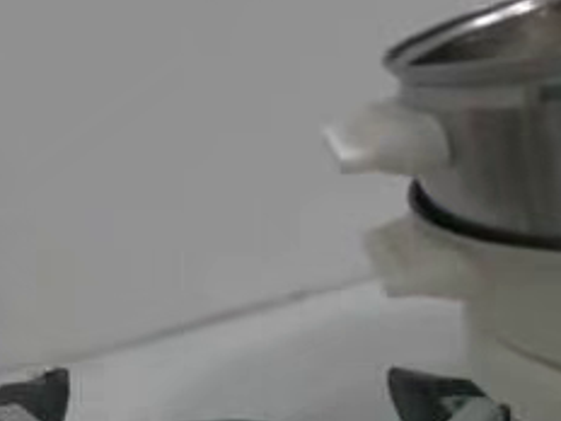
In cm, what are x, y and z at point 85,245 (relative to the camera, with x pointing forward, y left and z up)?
(71.7, 18.0, -3.2)

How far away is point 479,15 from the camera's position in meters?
0.47

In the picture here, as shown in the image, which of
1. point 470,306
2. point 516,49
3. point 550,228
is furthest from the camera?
point 516,49

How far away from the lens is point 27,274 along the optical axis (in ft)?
2.36

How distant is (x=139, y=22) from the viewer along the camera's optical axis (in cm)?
67.4

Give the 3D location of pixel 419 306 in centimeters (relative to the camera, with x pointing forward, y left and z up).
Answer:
(65.5, -10.8, -7.6)

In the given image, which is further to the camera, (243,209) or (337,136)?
(243,209)

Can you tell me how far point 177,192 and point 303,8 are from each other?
0.633ft

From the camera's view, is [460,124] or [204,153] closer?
[460,124]

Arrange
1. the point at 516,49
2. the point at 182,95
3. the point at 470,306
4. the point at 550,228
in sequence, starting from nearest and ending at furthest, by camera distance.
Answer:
the point at 550,228
the point at 470,306
the point at 516,49
the point at 182,95

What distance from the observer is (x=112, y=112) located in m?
0.69

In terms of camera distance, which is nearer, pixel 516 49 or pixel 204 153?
pixel 516 49

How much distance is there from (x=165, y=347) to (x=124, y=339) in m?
0.06

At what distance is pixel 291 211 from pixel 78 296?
0.694 ft

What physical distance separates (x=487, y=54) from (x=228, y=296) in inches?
14.13

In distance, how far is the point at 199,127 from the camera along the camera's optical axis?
27.57 inches

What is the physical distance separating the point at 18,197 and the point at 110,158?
0.302 feet

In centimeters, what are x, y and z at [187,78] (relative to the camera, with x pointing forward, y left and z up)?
(68.9, 8.3, 11.4)

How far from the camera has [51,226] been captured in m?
0.71

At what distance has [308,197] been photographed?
2.372ft

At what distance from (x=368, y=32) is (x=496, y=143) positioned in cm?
39.8

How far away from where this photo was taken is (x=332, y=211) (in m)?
0.73

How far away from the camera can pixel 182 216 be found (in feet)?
2.36
